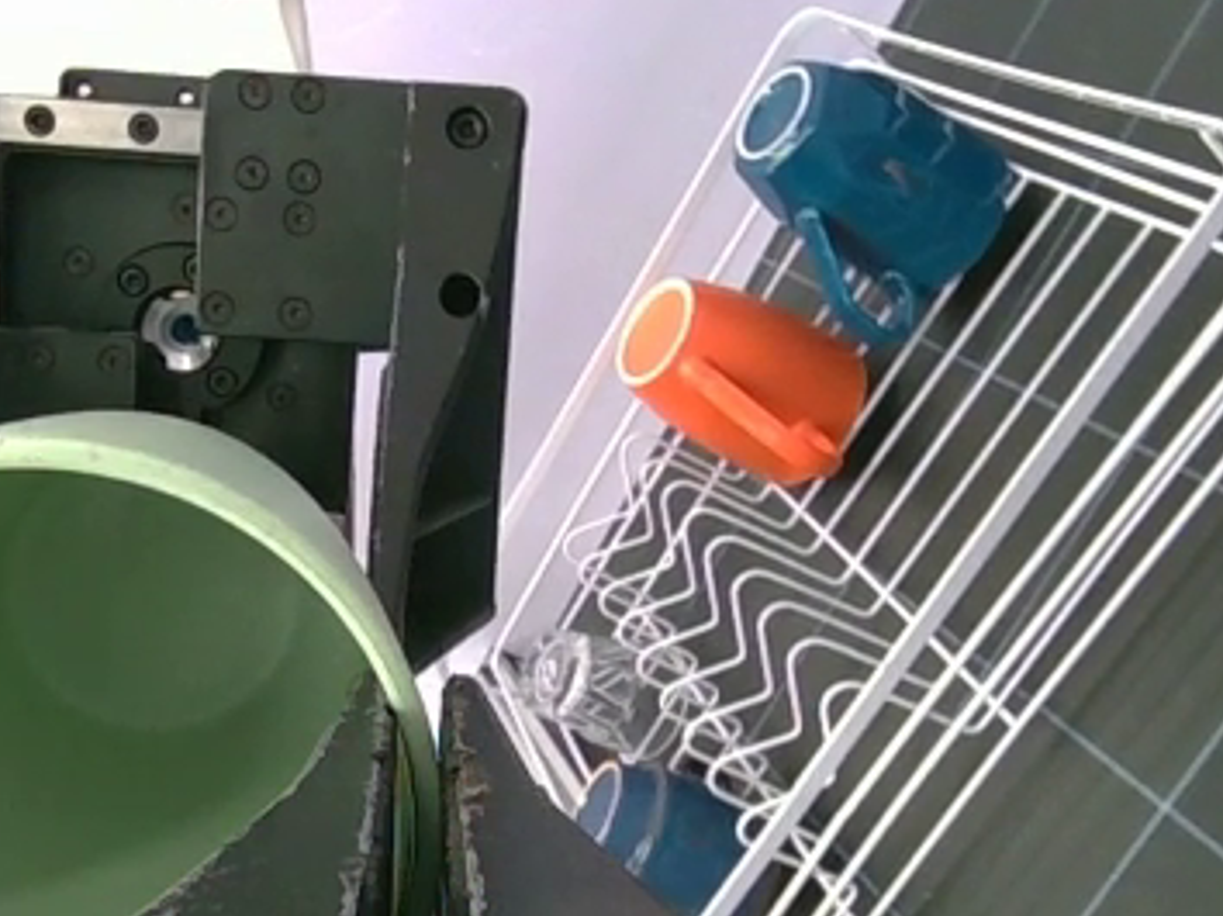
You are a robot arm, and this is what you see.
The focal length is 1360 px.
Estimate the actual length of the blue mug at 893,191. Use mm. Roughly 127 millimetres.
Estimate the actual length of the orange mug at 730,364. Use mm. Roughly 121 millimetres.
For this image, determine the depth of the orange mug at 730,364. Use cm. Roughly 64.3 centimetres.
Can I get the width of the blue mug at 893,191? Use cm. Roughly 8.7 centimetres.
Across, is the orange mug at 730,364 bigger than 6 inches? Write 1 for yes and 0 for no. 0
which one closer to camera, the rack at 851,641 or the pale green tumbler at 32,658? The pale green tumbler.
